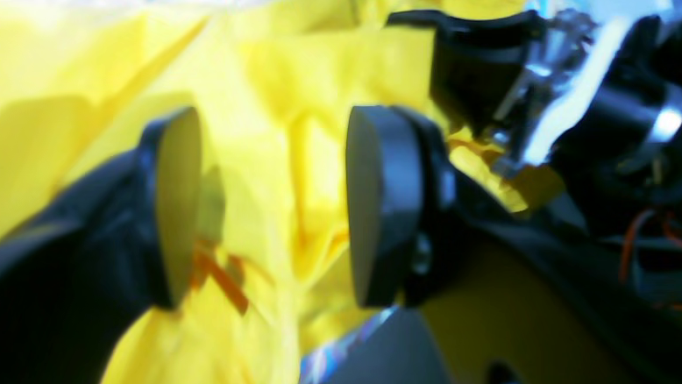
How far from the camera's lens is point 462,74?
0.29 m

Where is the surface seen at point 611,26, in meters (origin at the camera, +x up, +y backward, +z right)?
(0.083, -0.248, 0.134)

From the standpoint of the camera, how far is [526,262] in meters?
0.07

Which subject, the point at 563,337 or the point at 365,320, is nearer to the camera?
the point at 563,337

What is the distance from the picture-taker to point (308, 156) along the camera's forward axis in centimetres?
23.2

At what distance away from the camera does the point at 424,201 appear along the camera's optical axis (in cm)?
8.7

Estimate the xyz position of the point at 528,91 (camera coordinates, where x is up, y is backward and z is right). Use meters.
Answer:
(0.055, -0.269, 0.101)

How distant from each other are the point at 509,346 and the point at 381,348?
9.36 inches

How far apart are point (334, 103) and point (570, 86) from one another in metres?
0.12

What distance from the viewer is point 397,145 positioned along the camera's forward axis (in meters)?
0.09

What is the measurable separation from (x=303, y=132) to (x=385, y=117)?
0.455 feet

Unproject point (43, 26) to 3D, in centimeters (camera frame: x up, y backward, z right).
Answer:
(5.8, -15.3, -10.4)

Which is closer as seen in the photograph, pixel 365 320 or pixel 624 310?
pixel 624 310

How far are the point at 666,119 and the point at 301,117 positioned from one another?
20.2 cm

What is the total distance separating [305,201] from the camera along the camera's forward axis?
0.775ft

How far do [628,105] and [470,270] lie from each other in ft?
0.79

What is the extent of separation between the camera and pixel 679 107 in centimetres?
27.8

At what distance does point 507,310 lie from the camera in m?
0.07

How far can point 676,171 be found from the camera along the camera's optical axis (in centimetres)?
29.1
